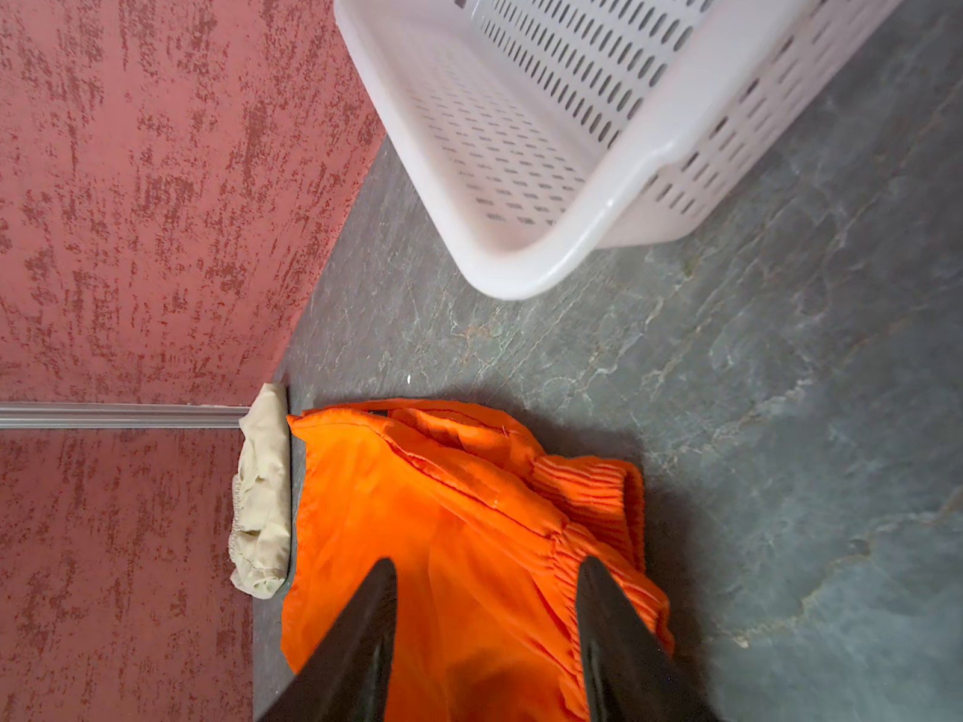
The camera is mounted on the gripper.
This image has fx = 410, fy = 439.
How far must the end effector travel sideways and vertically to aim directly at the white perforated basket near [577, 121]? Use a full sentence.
Lining the jaws up with the white perforated basket near [577, 121] requires a translation of 0.059 meters right and 0.093 meters up.
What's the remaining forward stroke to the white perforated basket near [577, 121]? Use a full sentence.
The remaining forward travel before the fingers are even with the white perforated basket near [577, 121] is 0.200 meters.
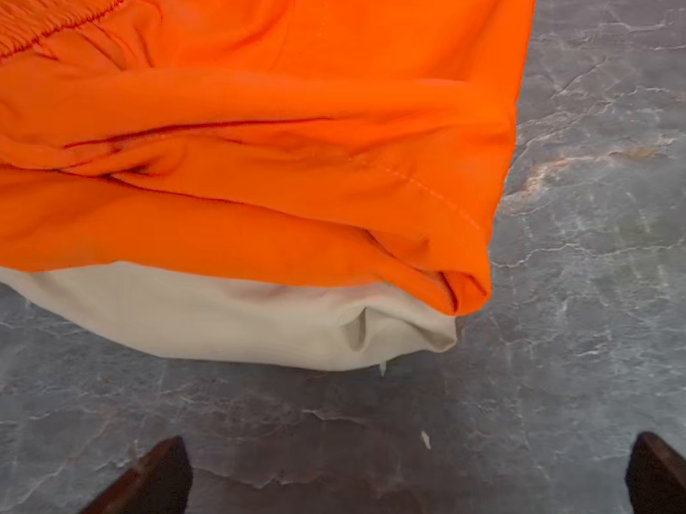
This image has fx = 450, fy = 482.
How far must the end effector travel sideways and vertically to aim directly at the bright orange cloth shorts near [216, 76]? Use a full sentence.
Lining the jaws up with the bright orange cloth shorts near [216, 76] requires a translation of 0.068 meters left and 0.055 meters up.
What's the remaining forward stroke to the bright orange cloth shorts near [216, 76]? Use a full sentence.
The remaining forward travel before the fingers are even with the bright orange cloth shorts near [216, 76] is 0.105 meters.
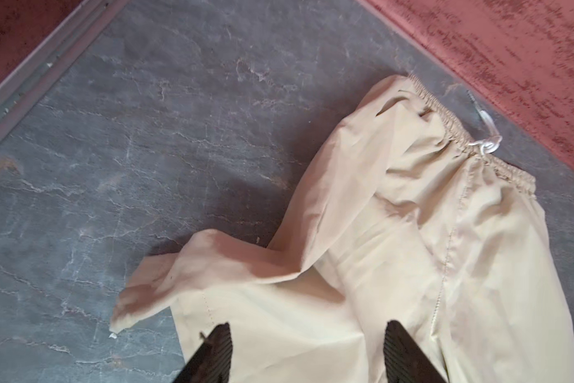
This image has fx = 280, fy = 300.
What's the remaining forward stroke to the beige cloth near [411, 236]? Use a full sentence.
The remaining forward travel before the fingers are even with the beige cloth near [411, 236] is 0.211 meters.
